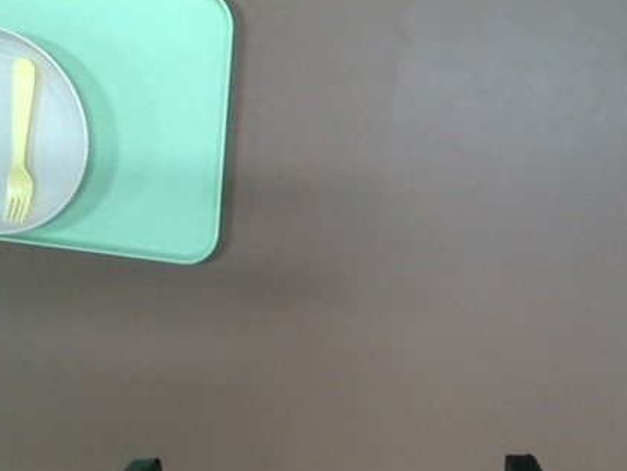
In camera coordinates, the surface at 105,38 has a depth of 22.9 inches.
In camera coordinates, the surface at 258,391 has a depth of 24.6 inches.
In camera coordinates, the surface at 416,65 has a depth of 21.4 inches.
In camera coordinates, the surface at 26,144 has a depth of 23.8 inches.
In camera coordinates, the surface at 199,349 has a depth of 24.7 inches.
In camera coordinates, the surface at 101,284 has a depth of 24.8 inches.
